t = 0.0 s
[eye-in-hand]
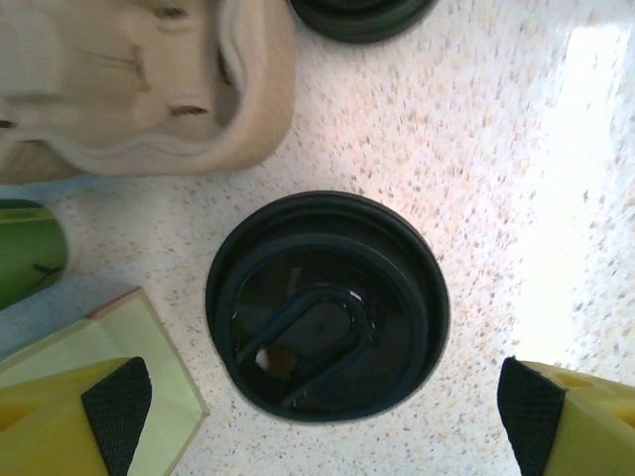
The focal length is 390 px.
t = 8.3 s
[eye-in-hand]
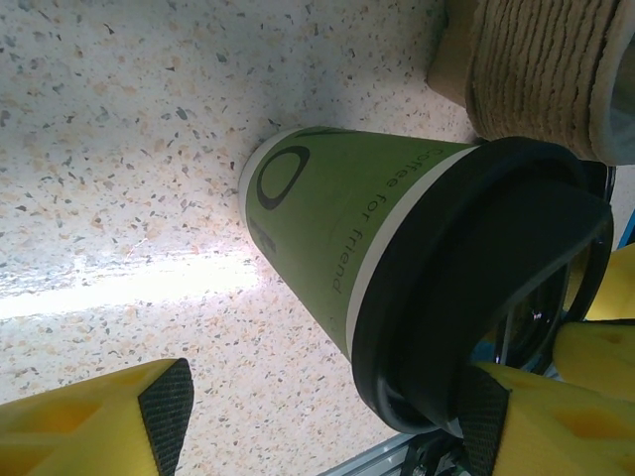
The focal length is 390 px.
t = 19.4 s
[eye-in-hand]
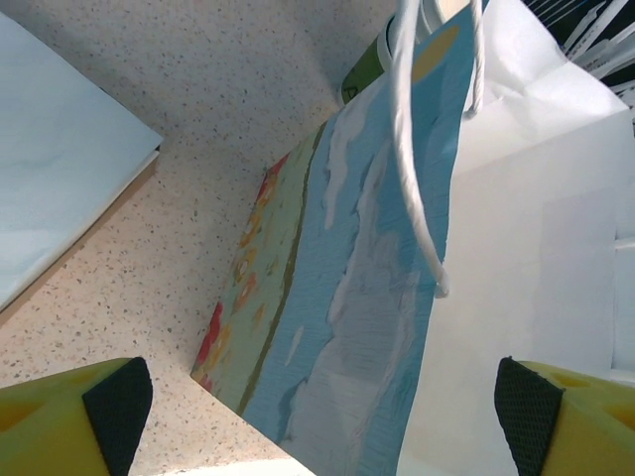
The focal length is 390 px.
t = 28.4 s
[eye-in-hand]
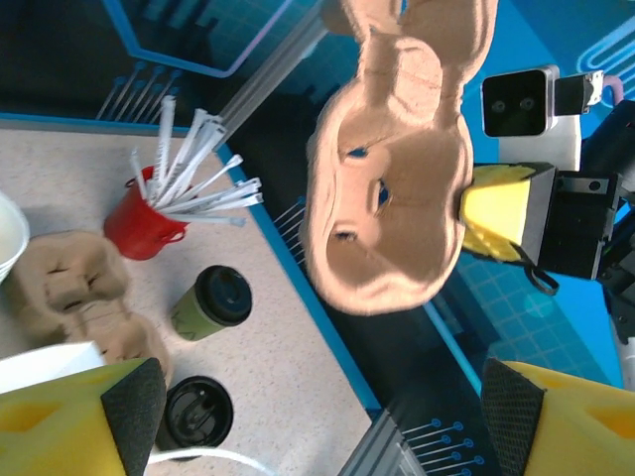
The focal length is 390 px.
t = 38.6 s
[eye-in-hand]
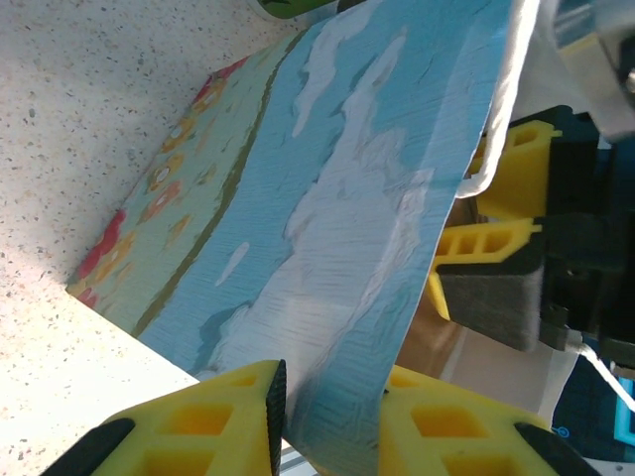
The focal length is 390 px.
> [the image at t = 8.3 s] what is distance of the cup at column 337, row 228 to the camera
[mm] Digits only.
104
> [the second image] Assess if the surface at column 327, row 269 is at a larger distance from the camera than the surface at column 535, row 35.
No.
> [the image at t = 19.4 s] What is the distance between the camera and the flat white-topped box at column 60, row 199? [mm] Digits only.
254
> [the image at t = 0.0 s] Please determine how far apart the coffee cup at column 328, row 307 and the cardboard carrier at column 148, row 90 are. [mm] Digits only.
148
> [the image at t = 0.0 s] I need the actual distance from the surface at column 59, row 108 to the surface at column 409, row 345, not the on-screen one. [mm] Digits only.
174
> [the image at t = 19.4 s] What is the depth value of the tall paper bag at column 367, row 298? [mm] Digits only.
149
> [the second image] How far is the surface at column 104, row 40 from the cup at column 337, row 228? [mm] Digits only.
100
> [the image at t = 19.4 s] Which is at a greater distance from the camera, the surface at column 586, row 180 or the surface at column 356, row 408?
surface at column 586, row 180
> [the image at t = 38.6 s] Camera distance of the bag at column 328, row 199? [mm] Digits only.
119
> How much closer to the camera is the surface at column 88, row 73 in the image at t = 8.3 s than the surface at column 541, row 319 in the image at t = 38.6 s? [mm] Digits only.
21
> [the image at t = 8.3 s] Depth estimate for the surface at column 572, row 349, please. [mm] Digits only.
113
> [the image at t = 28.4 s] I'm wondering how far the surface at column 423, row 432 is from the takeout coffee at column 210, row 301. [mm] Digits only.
564
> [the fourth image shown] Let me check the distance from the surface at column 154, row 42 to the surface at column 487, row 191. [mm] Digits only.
600
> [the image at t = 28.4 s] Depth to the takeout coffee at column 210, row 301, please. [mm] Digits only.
496
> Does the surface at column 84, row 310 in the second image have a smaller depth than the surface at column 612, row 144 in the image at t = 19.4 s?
Yes.
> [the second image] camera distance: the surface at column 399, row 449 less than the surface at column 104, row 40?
No.
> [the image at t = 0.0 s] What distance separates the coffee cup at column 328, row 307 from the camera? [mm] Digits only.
130
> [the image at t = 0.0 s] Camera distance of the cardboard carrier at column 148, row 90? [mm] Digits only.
195
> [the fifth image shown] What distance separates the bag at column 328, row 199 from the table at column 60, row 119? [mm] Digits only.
237
